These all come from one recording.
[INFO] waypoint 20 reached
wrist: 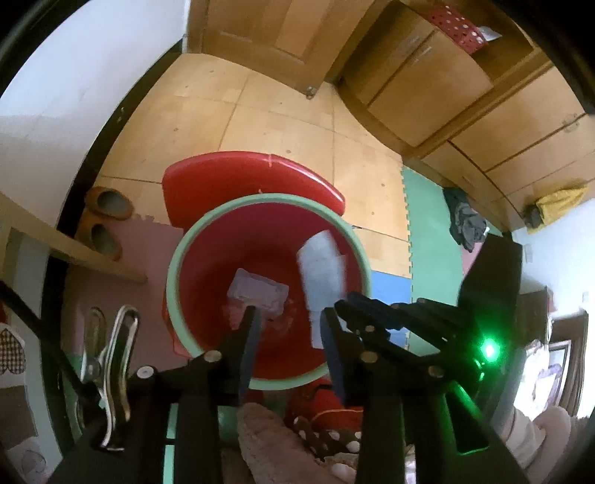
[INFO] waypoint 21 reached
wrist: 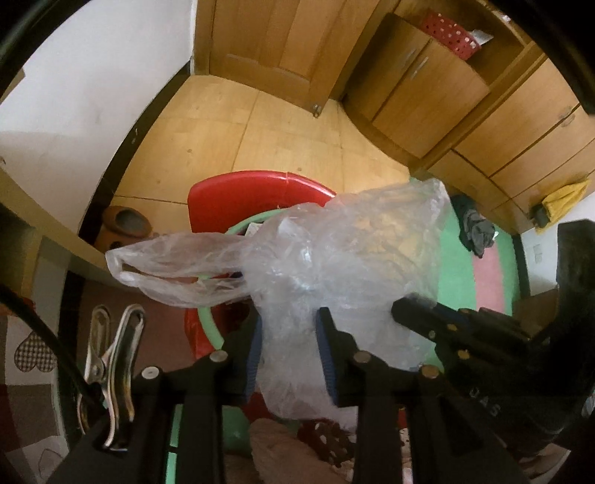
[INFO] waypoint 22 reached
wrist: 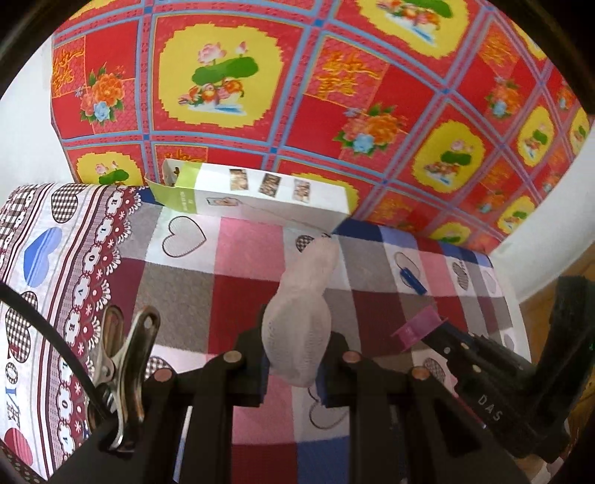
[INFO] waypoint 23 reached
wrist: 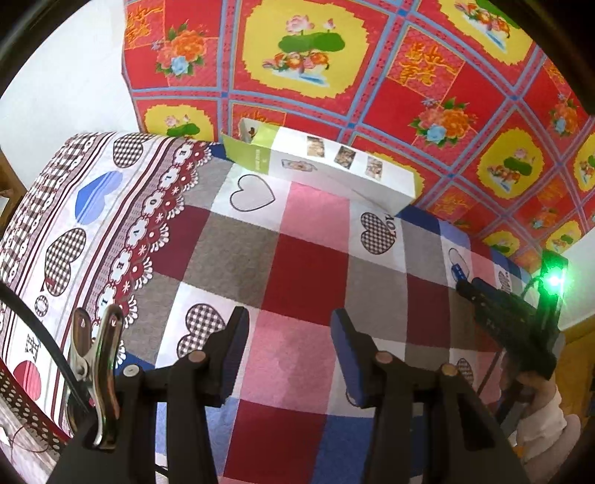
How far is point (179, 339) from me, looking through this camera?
16.3 cm
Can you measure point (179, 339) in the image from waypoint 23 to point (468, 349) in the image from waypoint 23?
32.4 cm
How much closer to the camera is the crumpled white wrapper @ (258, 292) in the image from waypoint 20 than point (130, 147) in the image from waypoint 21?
28.5 cm
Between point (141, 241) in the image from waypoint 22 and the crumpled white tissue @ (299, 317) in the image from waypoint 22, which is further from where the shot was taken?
point (141, 241) in the image from waypoint 22
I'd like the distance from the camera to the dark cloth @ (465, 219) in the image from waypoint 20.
111.2 cm
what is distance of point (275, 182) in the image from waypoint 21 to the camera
32.8 cm
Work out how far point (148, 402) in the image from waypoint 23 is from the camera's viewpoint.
6.1 cm
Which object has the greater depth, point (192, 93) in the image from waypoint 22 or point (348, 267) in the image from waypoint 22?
point (348, 267) in the image from waypoint 22
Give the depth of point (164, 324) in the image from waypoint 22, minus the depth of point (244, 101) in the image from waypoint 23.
-3.7 cm
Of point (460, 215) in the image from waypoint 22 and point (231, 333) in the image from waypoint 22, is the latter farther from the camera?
no
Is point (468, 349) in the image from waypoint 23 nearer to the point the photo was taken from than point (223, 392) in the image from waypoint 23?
no
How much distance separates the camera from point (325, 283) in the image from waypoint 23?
20.9 cm
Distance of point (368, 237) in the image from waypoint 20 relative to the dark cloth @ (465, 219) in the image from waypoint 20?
82.4 cm
